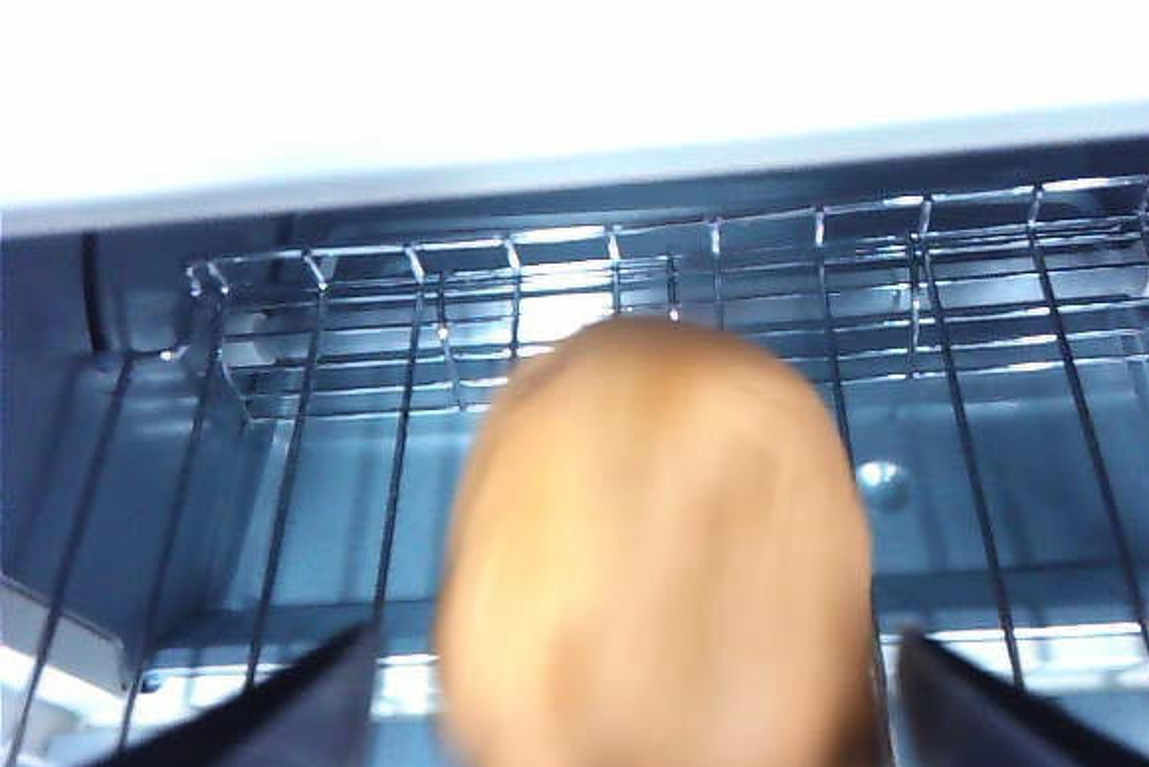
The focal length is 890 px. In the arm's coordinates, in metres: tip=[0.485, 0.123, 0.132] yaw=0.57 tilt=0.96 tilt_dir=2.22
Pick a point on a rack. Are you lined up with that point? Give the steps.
Rack: at (1031, 296)
Where the gripper would land if lowered vertically: (648, 643)
Error right in the picture: about 0.100 m
Error up in the picture: about 0.128 m
Picture right, in the arm's axes = (cos(yaw), sin(yaw)) = (cos(0.57), sin(0.57)) = (0.842, 0.540)
Picture up, in the arm's axes = (-sin(yaw), cos(yaw)) = (-0.540, 0.842)
Move = error right * picture right + error up * picture up = 0.100 * (0.842, 0.540) + 0.128 * (-0.540, 0.842) = (0.015, 0.162) m
Target = tip + move = (0.485, 0.123) + (0.015, 0.162) = (0.500, 0.285) m
Length of the move = sqrt(0.015^2 + 0.162^2) = 0.163 m
Lined up (within 0.02 m)? 0.163 >= 0.02, so no
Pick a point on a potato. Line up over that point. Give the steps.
Potato: at (664, 615)
Where the gripper would land if lowered vertically: (648, 643)
Error right in the picture: about 0.007 m
Error up in the picture: about -0.019 m, ignoring height (the point only appears above the landing spot because of the viewpoint)
Picture right, in the arm's axes = (cos(yaw), sin(yaw)) = (cos(0.57), sin(0.57)) = (0.842, 0.540)
Picture up, in the arm's axes = (-sin(yaw), cos(yaw)) = (-0.540, 0.842)
Move = error right * picture right + error up * picture up = 0.007 * (0.842, 0.540) + (-0.019) * (-0.540, 0.842) = (0.016, -0.012) m
Target = tip + move = (0.485, 0.123) + (0.016, -0.012) = (0.501, 0.111) m
Length of the move = sqrt(0.016^2 + (-0.012)^2) = 0.02000 m
Lined up before the move (within 0.02 m)? 0.02000 >= 0.02, so no
